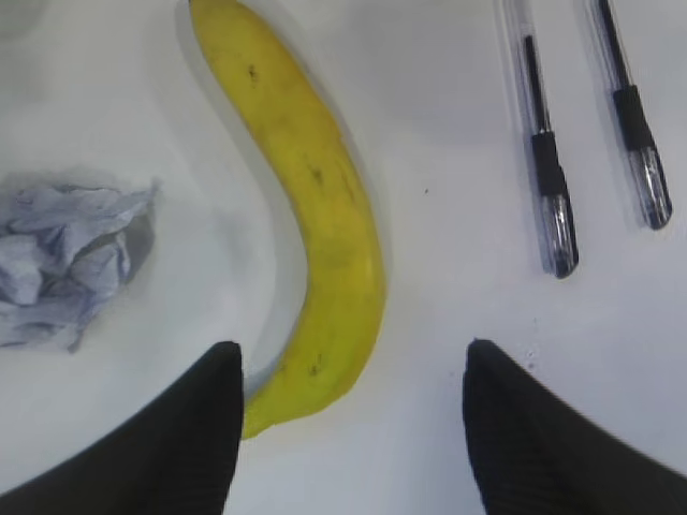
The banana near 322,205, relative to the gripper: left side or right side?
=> Left
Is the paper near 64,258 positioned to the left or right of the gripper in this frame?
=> Left
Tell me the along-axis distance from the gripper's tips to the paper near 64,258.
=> About 9.5 centimetres
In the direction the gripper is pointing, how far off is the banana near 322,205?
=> About 10.0 centimetres
